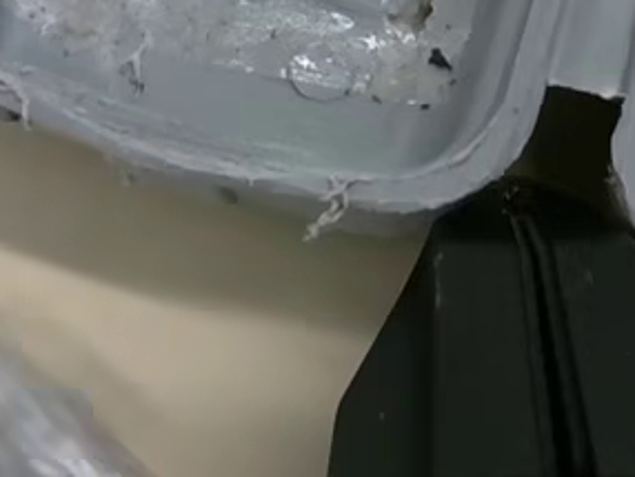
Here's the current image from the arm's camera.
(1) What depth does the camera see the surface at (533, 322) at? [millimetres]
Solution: about 67 millimetres
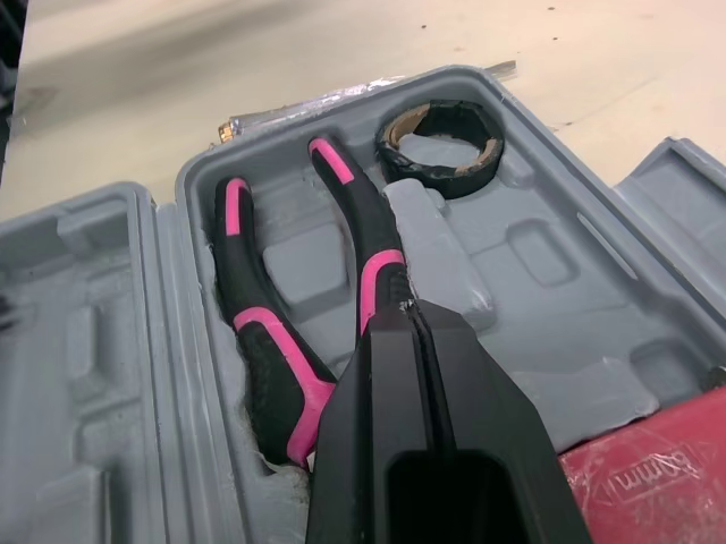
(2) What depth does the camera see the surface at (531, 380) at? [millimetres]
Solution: about 103 millimetres
